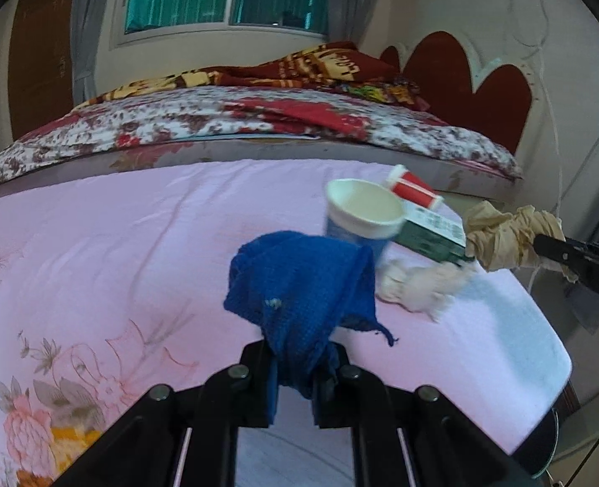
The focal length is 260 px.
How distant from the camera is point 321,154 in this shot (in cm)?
53.0

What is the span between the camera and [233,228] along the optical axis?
11.50 inches

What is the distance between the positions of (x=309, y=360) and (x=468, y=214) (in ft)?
0.717

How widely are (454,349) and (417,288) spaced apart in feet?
0.230

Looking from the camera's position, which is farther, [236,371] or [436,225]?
[436,225]

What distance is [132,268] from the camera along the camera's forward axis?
0.724 feet

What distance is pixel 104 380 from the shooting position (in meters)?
0.129

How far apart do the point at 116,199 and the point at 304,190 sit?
0.967ft

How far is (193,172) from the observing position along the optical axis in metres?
0.401

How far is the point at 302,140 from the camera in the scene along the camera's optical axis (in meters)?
0.509

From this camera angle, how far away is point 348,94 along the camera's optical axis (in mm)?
1173

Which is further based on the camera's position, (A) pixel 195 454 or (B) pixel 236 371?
(B) pixel 236 371

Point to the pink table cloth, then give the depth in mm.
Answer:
[91, 239], 242 mm

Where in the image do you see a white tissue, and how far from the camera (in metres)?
(419, 284), 0.212 metres

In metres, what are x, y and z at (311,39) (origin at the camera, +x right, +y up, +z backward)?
(0.103, 1.546, -1.487)

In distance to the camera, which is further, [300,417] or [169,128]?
[169,128]

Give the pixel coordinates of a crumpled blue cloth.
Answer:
(301, 289)

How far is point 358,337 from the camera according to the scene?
19.7 centimetres

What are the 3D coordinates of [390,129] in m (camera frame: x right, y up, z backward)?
(0.225, 0.283, -0.566)

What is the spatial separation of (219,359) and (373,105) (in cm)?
112.5
